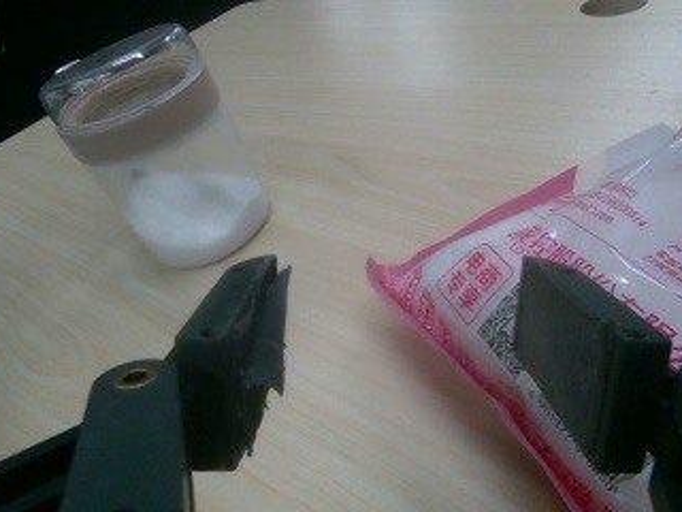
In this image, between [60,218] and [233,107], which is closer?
[60,218]

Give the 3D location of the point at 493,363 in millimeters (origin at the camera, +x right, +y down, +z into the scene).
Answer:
(47, 33, 140)

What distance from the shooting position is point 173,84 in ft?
0.762

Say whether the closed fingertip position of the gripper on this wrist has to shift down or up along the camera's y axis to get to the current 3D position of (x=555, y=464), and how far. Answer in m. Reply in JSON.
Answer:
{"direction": "down", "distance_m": 0.049}

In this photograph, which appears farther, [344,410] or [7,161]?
[7,161]

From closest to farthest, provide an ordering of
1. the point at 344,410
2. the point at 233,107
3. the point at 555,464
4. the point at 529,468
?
the point at 555,464 → the point at 529,468 → the point at 344,410 → the point at 233,107

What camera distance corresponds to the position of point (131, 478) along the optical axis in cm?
5.0

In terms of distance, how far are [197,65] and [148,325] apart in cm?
13.6

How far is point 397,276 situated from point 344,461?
0.074 meters

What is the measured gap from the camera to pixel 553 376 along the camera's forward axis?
0.281 feet

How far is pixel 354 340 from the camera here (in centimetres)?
20.3

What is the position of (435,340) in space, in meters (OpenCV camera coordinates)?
(0.035, 0.031, 0.167)

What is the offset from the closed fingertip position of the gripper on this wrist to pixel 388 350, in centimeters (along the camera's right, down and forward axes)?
(0.8, 3.1, 8.2)

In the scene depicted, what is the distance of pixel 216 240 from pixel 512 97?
216mm

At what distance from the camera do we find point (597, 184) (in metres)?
0.169

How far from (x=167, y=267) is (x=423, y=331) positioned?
6.75 inches

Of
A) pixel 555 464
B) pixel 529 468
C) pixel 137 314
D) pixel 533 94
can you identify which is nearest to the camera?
pixel 555 464

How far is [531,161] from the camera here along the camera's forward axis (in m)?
0.257

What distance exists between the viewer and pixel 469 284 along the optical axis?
154mm

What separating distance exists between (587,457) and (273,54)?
0.499 m

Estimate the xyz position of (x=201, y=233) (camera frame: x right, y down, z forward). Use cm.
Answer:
(-7.6, -1.2, 25.4)

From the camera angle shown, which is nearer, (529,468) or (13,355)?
(529,468)

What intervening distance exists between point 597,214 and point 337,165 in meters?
0.186

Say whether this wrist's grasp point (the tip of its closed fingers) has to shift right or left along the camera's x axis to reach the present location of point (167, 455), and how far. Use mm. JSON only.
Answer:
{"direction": "left", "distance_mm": 32}

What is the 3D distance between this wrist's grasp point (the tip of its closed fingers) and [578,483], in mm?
72

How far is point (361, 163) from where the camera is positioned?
11.84 inches

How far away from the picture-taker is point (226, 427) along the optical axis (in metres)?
0.071
